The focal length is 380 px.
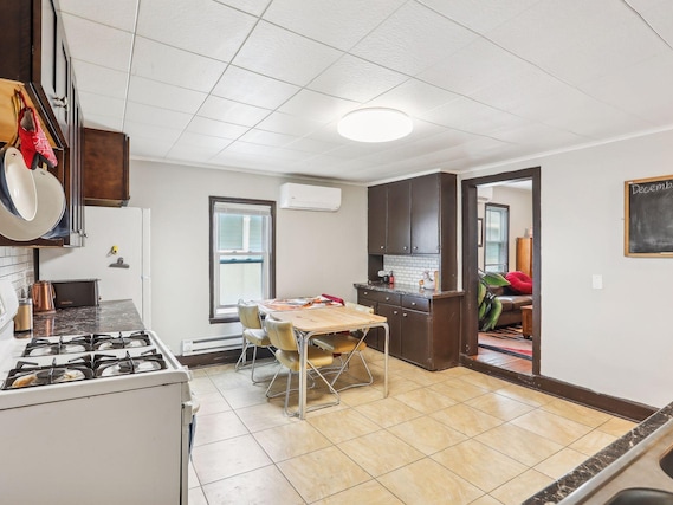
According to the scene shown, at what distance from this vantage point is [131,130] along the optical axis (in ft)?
10.1

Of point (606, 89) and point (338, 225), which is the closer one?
point (606, 89)

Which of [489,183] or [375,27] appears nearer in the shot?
[375,27]

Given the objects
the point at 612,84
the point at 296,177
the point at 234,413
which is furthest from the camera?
the point at 296,177

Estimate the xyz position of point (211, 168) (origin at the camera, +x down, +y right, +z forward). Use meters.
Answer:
(-0.98, -1.46, 4.45)

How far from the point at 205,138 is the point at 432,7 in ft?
7.87

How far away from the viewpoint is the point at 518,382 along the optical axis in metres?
3.85

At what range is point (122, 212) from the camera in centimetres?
341

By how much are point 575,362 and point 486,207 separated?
158 inches

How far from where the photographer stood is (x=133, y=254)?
3447mm

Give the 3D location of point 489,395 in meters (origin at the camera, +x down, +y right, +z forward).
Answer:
(1.35, 1.44, 3.58)

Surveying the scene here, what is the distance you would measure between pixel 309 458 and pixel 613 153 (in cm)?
338

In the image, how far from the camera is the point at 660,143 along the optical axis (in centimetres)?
289

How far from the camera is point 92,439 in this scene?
3.94 ft

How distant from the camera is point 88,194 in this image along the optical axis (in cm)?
296

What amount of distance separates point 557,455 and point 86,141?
409 cm

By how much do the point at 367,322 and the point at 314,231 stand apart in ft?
6.66

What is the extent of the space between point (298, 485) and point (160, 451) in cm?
121

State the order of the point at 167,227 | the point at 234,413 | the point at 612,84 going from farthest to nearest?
the point at 167,227 → the point at 234,413 → the point at 612,84

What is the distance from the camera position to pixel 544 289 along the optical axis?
12.1ft

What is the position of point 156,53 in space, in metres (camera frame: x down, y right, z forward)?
(-0.97, -0.88, 1.87)

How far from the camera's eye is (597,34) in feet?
5.39

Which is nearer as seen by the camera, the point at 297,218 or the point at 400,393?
the point at 400,393
